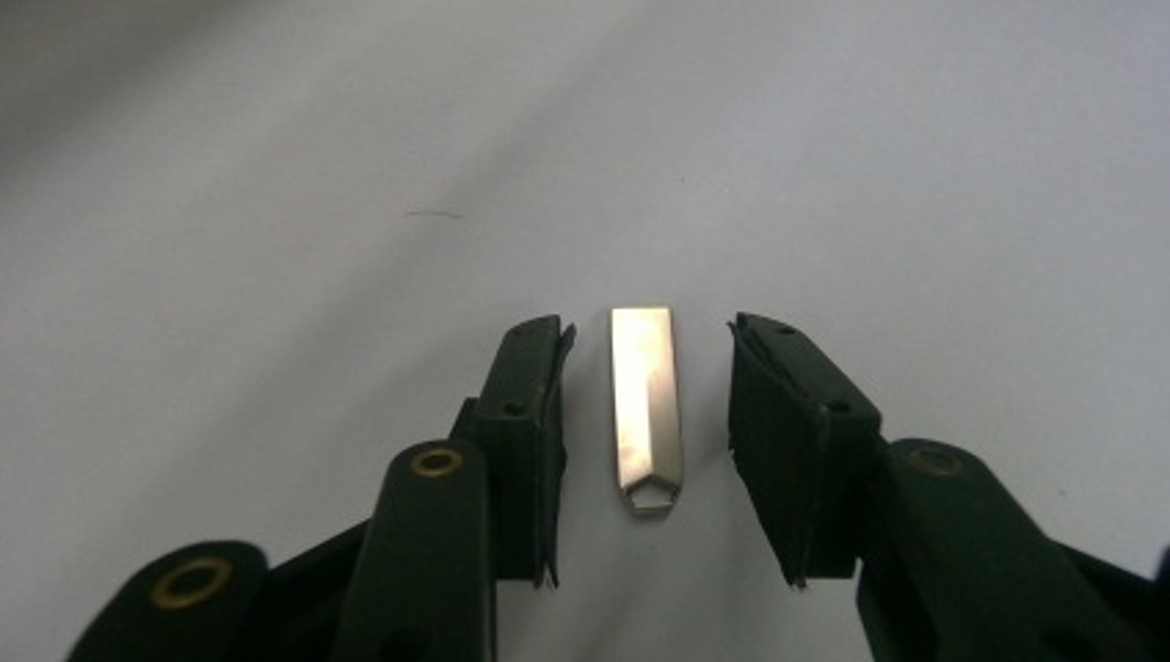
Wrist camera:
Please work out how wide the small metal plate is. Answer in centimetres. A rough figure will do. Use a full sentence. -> Width-wise, the small metal plate comes in at 1 cm.
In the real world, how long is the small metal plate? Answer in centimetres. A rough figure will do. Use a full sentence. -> Taking its longest dimension, the small metal plate measures about 4 cm.
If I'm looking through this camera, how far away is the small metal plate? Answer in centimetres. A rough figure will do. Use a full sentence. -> The scene depth at the small metal plate is 12 cm.
